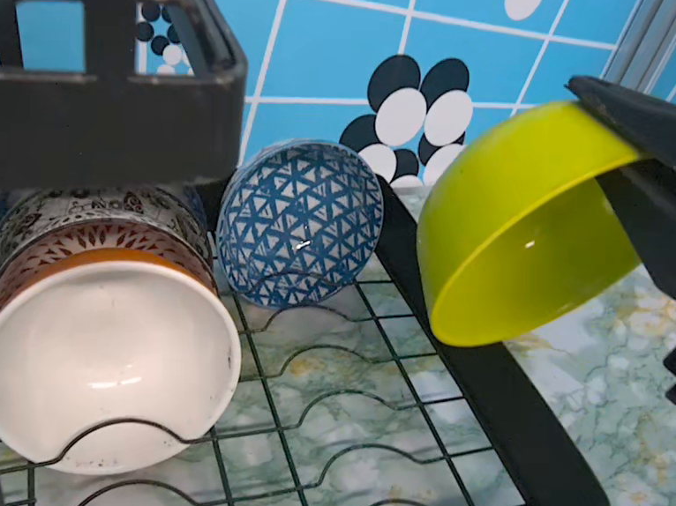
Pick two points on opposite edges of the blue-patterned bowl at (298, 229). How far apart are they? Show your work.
Actual span ≈ 10.7 cm
Edge pixels: (289, 142), (310, 303)
Apparent span = √((310 − 289)² + (303 − 142)²) = 162 px
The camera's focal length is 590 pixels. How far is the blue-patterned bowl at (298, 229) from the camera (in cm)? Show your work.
Depth = focal length × actual span / apparent span = 590 × 10.7 / 162 = 39.0 cm
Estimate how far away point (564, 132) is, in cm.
20.7
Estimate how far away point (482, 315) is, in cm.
26.8
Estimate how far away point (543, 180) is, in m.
0.201
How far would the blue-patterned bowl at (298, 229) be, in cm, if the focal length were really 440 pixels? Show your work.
Depth = focal length × actual span / apparent span = 440 × 10.7 / 162 = 29.1 cm
